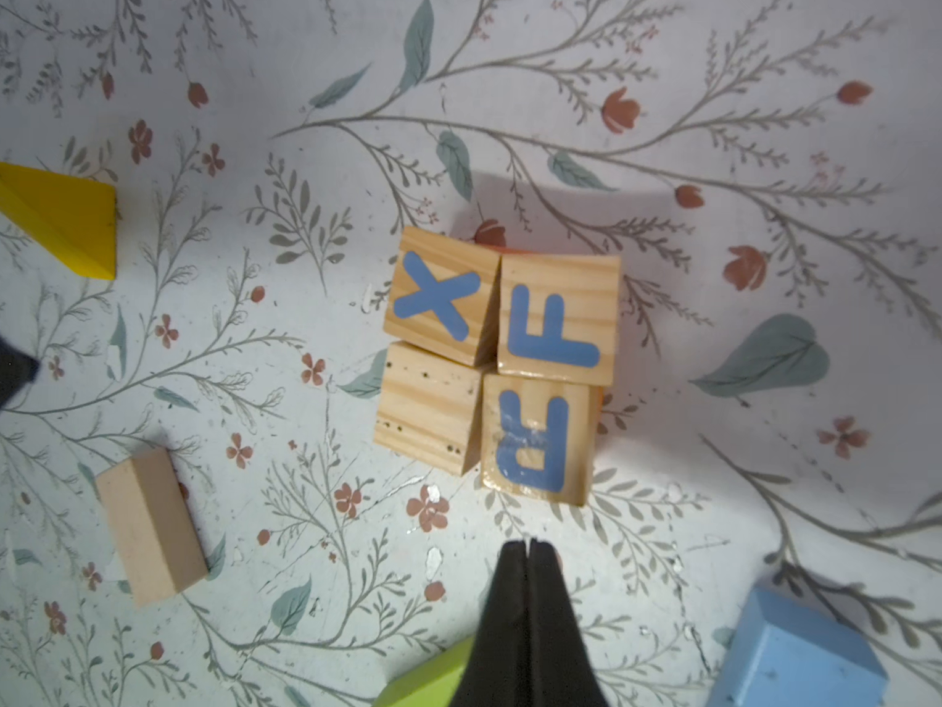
What depth would a depth sensor at the camera report for the yellow block seen at x=49, y=214 in cm? Format: JSON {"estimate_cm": 17.2}
Give me the longest visible dimension of the tan block seen at x=149, y=527. (in cm) Format: JSON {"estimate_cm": 5.8}
Which lies at a shorter distance from the camera: the light blue block seen at x=793, y=656 or the tan block seen at x=149, y=527? Format: JSON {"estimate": "light blue block"}
